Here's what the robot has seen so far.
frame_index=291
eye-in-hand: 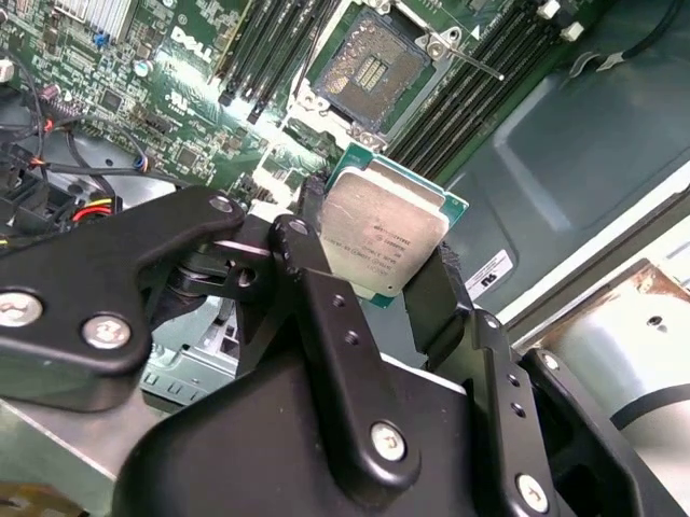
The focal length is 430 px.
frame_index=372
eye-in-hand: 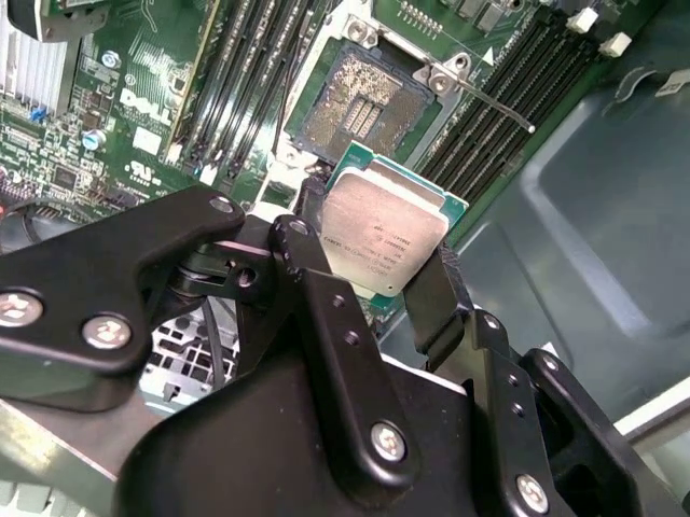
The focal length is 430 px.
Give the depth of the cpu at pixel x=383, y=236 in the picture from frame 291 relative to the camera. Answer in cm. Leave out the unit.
14.7
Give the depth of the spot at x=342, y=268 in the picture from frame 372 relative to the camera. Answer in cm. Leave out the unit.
15.3
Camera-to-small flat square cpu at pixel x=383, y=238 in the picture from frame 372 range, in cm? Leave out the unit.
14.7
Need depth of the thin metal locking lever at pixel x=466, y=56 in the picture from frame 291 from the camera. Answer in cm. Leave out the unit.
23.9
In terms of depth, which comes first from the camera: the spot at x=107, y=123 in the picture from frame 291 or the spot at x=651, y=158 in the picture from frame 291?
spot at x=651, y=158 in the picture from frame 291
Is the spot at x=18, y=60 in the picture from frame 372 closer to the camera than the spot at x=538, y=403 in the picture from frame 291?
no
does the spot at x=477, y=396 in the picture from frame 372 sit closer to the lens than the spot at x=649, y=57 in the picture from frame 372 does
yes
